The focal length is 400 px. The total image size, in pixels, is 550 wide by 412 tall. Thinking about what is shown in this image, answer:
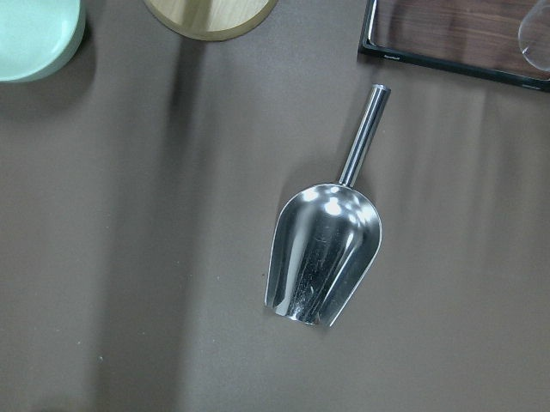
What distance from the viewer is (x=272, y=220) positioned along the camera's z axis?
40.3cm

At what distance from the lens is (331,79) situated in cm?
40.2

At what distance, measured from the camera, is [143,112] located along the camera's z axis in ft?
1.292

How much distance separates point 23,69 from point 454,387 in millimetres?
533

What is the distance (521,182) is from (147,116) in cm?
38.8

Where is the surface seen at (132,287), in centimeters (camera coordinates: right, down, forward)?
(-14.3, 8.3, 39.8)

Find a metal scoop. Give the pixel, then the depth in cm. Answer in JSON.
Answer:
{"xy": [325, 254], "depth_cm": 38.2}

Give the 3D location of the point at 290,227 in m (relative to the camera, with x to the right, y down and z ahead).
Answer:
(0.014, 0.022, 0.377)

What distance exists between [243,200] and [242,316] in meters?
0.118

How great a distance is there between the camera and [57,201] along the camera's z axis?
392mm

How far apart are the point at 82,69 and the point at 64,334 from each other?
0.264m

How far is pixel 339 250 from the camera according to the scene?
380 mm

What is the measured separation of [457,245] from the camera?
16.21 inches

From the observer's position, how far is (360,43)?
1.299 feet

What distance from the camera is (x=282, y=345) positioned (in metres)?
0.407
